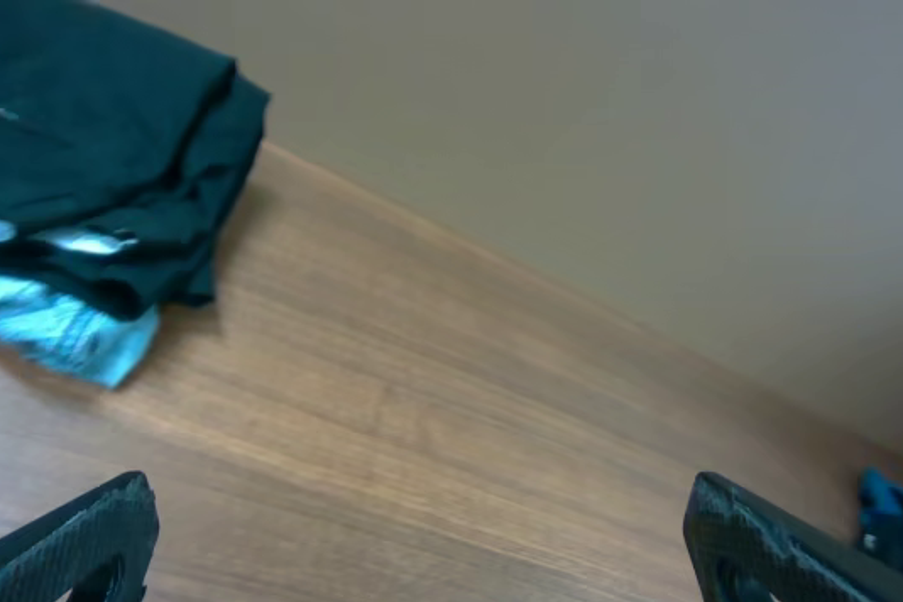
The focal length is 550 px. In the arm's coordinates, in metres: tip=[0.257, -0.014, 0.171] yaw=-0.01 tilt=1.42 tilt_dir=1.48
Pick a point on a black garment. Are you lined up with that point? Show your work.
Black garment: at (70, 120)
Where the gripper would land if it went straight down: below the picture
Gap right in the picture ≈ -0.184 m
Gap up in the picture ≈ 0.285 m
Picture right, in the arm's axes = (cos(yaw), sin(yaw)) = (cos(-0.01), sin(-0.01)) = (1.000, -0.010)
Picture up, in the arm's axes = (-sin(yaw), cos(yaw)) = (0.010, 1.000)
Move = gap right × picture right + gap up × picture up = -0.184 × (1.000, -0.010) + 0.285 × (0.010, 1.000) = (-0.181, 0.287) m
Target = tip + move = (0.257, -0.014) + (-0.181, 0.287) = (0.076, 0.273) m
Distance to move = √((-0.181)² + 0.287²) = 0.339 m
Lined up (within 0.02 m)? 0.339 ≥ 0.02, so no
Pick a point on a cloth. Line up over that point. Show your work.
Cloth: at (88, 345)
Where the gripper would land if it went straight down: below the picture
Gap right in the picture ≈ -0.101 m
Gap up in the picture ≈ 0.146 m
Picture right, in the arm's axes = (cos(yaw), sin(yaw)) = (cos(-0.01), sin(-0.01)) = (1.000, -0.010)
Picture up, in the arm's axes = (-sin(yaw), cos(yaw)) = (0.010, 1.000)
Move = gap right × picture right + gap up × picture up = -0.101 × (1.000, -0.010) + 0.146 × (0.010, 1.000) = (-0.100, 0.147) m
Target = tip + move = (0.257, -0.014) + (-0.100, 0.147) = (0.157, 0.133) m
Distance to move = √((-0.100)² + 0.147²) = 0.178 m
Lined up to begin with (within 0.02 m)? 0.178 ≥ 0.02, so no
